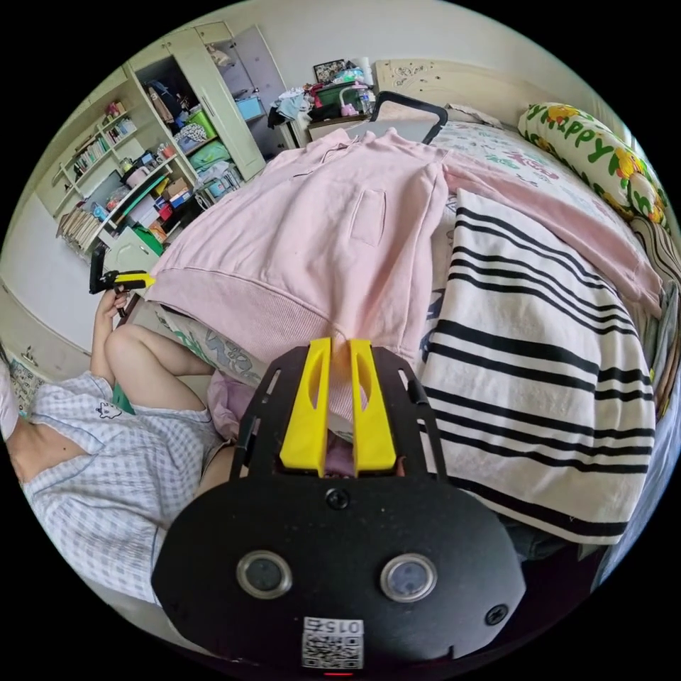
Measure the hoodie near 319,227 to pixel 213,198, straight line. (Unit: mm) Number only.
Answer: 2493
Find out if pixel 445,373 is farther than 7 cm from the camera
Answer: Yes
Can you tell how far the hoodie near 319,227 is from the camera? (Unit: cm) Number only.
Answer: 24.2
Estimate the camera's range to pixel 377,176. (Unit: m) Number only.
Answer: 0.294
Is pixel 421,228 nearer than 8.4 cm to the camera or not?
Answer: No
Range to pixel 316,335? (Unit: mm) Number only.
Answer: 192
